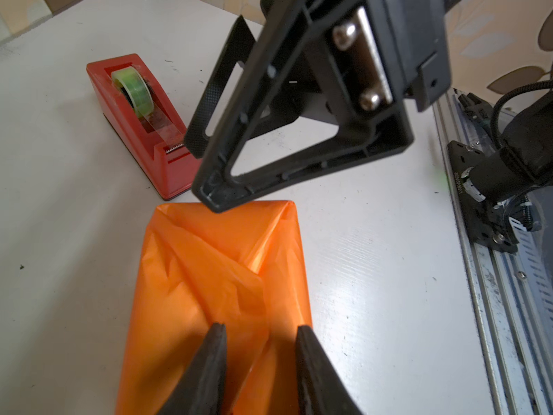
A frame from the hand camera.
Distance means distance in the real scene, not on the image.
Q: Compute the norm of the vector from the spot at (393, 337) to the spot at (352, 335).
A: 4.8 centimeters
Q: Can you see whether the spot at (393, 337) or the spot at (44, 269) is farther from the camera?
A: the spot at (393, 337)
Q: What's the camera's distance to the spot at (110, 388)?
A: 17.4 centimeters
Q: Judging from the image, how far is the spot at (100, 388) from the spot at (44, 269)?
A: 11.1 centimeters
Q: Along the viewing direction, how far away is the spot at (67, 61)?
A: 31.9 centimeters
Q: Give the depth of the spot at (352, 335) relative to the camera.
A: 24.5 centimeters
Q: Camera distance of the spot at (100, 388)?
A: 17.2 centimeters
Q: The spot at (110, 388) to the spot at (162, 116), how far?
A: 23.5 centimeters
